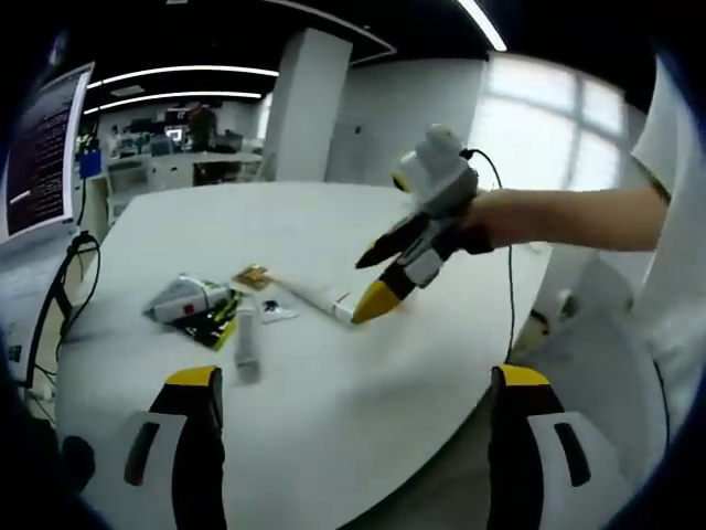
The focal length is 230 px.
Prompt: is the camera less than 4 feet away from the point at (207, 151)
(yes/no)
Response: No.

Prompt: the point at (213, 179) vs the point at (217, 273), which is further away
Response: point at (213, 179)

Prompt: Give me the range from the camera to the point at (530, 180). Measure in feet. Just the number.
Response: 5.9

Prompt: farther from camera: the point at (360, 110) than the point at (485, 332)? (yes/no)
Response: Yes.

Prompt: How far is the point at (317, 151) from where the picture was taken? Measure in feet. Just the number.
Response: 9.5

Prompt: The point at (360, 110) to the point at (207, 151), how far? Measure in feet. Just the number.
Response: 7.9

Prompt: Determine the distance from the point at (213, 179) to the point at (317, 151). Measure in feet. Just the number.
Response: 5.0

